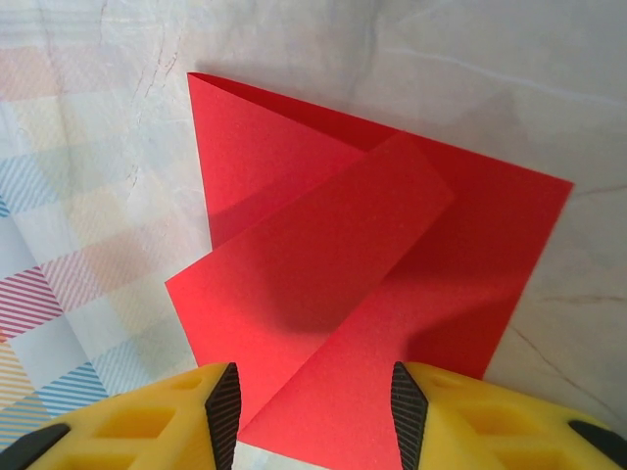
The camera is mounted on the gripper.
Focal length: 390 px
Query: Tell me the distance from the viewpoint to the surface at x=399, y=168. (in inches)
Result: Approximately 3 in.
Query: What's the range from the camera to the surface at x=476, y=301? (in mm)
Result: Approximately 72 mm.
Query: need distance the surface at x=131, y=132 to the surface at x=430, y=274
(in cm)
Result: Approximately 13 cm.
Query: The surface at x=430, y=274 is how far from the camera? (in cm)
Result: Approximately 8 cm.
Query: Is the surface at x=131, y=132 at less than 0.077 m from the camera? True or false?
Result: False.
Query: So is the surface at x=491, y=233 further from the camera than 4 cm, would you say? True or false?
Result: True.
